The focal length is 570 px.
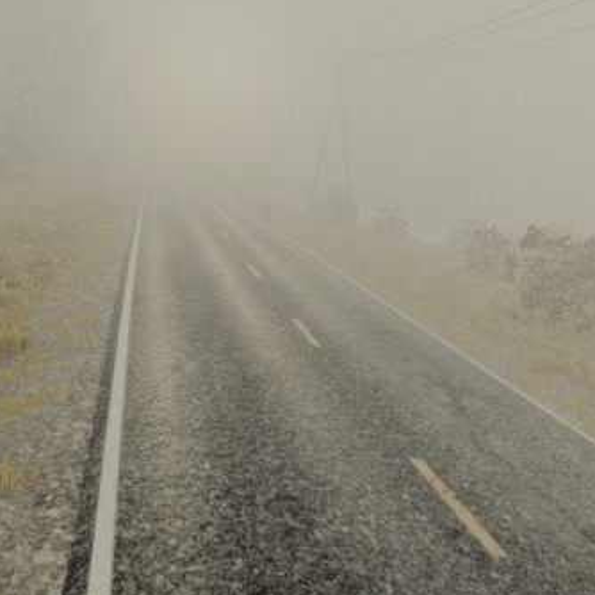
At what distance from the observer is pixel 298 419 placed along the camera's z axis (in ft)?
25.7

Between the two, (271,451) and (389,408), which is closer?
(271,451)

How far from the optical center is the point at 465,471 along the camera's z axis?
7286 millimetres

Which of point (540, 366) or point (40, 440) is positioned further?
point (540, 366)

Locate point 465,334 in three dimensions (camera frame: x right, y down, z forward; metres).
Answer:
(4.32, 0.89, 15.15)

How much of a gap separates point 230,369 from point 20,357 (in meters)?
3.28

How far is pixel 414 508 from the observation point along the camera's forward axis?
246 inches

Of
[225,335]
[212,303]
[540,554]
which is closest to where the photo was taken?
[540,554]

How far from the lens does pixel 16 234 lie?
52.6 ft

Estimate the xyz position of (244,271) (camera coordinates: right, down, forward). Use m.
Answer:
(-1.62, -0.82, 17.14)

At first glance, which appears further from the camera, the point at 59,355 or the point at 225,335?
the point at 225,335

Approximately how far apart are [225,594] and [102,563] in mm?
1041

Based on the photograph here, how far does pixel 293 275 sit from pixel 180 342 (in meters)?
8.27

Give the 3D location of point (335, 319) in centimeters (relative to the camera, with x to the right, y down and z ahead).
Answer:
(86, 48, 1344)

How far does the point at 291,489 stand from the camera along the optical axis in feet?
20.4

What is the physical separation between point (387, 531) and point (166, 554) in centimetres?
212

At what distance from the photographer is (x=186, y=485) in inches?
235

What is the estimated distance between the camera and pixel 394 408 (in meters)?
8.79

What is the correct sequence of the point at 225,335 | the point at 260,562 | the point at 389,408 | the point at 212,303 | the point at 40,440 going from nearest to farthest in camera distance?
the point at 260,562
the point at 40,440
the point at 389,408
the point at 225,335
the point at 212,303

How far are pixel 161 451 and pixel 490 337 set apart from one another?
37.1ft

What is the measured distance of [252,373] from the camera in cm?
920
